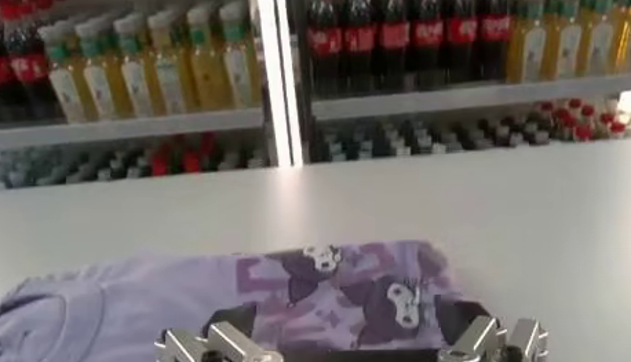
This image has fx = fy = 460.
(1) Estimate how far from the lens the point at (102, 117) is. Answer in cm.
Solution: 102 cm
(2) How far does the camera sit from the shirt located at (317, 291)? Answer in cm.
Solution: 27 cm
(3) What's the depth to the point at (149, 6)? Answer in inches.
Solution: 47 in
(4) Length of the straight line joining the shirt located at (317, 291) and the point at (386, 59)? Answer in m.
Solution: 0.79 m
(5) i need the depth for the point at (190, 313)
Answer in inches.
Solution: 11 in
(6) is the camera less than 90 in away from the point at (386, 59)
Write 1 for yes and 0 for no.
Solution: 1
